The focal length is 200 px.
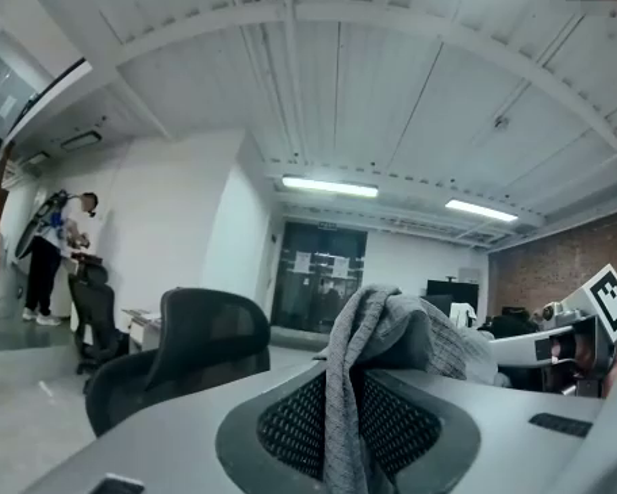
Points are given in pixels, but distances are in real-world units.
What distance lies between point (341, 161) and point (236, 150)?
135.6cm

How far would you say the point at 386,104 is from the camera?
64.81 inches

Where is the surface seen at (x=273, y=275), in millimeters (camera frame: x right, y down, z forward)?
(-761, 617, 4470)

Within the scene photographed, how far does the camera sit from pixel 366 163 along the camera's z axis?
2.598 m

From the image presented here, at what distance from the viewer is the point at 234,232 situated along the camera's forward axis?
2.492m

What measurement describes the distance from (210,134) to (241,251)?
5.054 ft

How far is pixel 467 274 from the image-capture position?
3.944 meters

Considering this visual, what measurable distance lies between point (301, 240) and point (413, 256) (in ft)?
8.514

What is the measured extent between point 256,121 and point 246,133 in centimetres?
21.3

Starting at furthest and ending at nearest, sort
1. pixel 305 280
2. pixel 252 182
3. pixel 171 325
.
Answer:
pixel 305 280
pixel 252 182
pixel 171 325

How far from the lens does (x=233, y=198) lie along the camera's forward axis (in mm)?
2336

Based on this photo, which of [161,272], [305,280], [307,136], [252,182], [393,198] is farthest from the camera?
[305,280]

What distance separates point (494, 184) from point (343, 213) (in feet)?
9.279

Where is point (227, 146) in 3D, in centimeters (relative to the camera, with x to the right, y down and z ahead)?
(-96.2, -117.0, 226.2)

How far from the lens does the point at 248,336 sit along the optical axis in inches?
19.81

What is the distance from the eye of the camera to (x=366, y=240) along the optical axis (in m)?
4.503

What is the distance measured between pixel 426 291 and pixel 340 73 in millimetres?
4051

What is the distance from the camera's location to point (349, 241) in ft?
14.939

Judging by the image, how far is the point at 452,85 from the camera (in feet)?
3.971

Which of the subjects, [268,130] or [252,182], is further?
[252,182]

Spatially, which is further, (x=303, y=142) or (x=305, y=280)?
(x=305, y=280)

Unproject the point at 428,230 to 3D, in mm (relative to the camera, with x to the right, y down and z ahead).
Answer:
(2563, -378, 3942)
